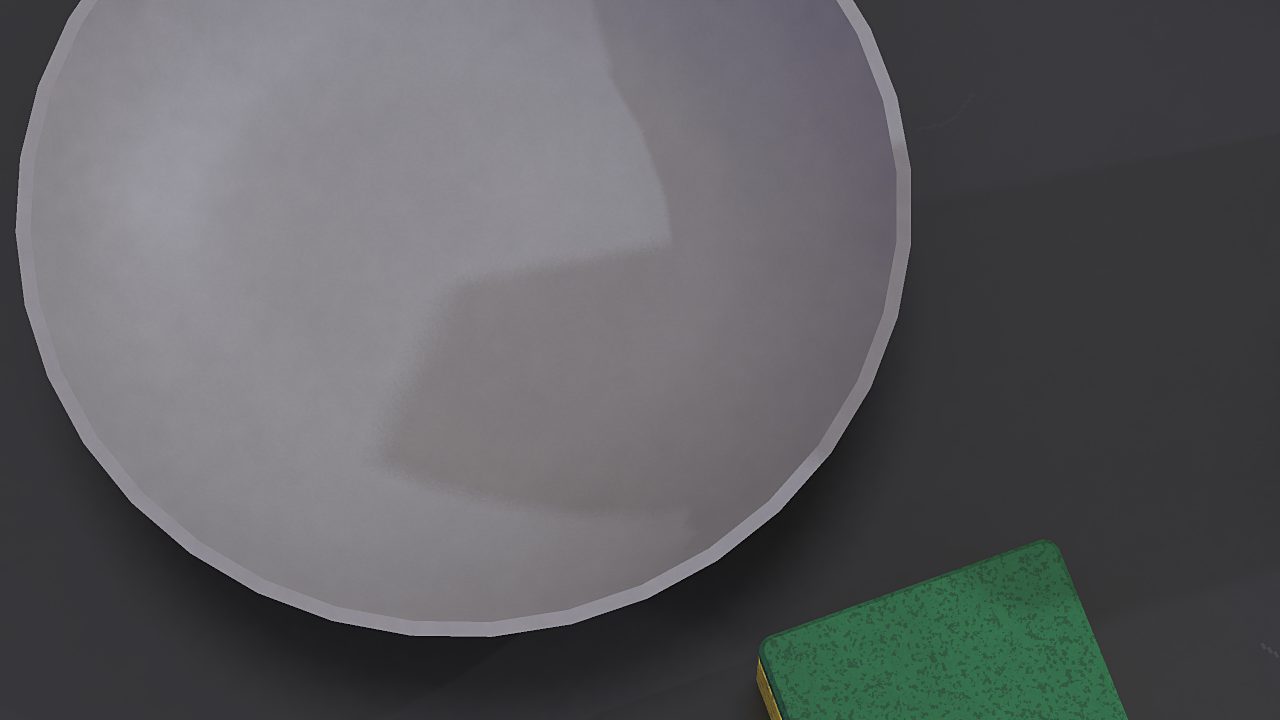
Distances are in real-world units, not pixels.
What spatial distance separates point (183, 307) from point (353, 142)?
0.171 feet

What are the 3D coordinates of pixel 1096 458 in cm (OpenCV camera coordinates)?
(9.5, 2.1, 89.3)

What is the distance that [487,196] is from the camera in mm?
906

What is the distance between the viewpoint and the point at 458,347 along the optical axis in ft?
2.941

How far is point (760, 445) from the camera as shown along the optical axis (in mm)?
871

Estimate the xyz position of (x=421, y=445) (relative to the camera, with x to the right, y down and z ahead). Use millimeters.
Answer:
(-45, 18, 890)

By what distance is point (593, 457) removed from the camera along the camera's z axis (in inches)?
34.95

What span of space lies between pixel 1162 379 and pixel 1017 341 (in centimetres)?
3.1

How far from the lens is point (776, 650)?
0.852 meters

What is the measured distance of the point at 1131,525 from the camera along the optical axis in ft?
2.915

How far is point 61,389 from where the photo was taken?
857mm

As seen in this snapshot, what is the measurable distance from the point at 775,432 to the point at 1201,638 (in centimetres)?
9.8

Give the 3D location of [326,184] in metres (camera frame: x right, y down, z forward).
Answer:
(-0.067, -0.037, 0.907)

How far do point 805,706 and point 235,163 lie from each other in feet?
0.564

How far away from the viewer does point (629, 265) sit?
901mm

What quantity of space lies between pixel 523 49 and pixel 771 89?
56mm

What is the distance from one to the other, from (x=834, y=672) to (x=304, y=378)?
13.1cm

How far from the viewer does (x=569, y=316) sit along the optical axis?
89.8 cm
